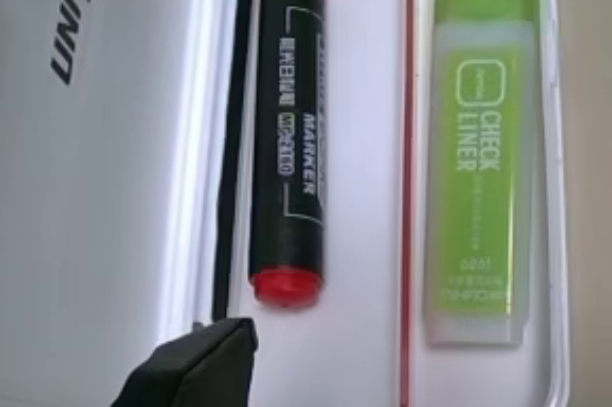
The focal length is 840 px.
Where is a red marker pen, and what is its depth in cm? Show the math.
Position in the image: (286, 179)
Opposite edges: (256, 93), (322, 95)
Span in the image = sqrt((322 - 256)^2 + (95 - 93)^2) = 66 px
Real span ≈ 1.7 cm
Depth = focal length * real span / span in the image = 840 * 1.7 / 66 = 21.6 cm
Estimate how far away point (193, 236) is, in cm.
20.9
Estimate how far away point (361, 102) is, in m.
0.23
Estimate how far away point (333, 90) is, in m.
0.23
